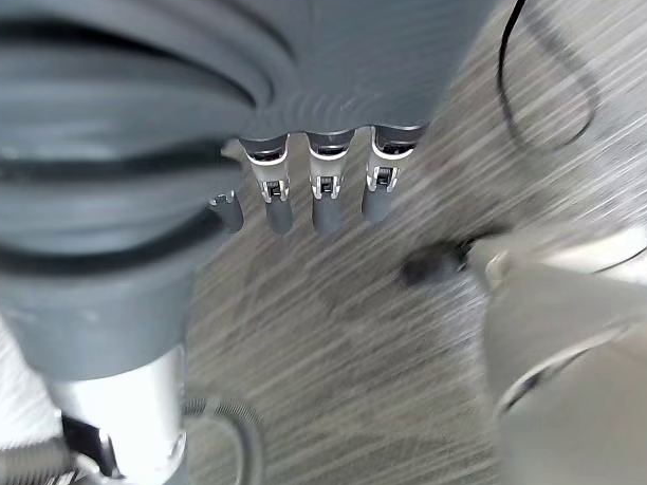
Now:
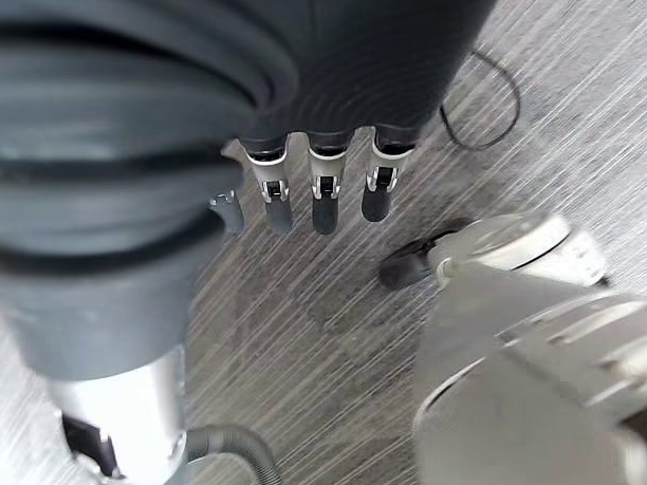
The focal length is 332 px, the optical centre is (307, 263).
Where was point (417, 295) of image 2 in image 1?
[435, 297]
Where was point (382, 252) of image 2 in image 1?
[410, 245]
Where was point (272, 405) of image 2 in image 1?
[263, 380]
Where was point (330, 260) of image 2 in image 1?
[354, 244]
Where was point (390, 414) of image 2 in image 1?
[383, 412]
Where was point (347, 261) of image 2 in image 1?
[372, 249]
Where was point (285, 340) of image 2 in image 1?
[290, 318]
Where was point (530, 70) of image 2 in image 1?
[608, 84]
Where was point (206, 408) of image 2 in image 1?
[194, 371]
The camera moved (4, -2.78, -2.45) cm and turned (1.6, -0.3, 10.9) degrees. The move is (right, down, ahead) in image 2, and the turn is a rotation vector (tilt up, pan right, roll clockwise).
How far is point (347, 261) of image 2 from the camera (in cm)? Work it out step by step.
Same point in image 1: (372, 249)
Lens distortion: small
Without the rotation = (372, 249) rotated by (-1.6, 0.3, -10.9) degrees = (371, 246)
Disparity in x = 371 - 347 = 24 px
Pixels from centre = 371 - 307 = 64 px
Depth = (focal length × move right - pixels from centre × move ahead) / disparity = (332 × 4 - 64 × (-2.45)) / 24 = (1328 - (-156.8)) / 24 = 1484.8 / 24 = 61.9 cm
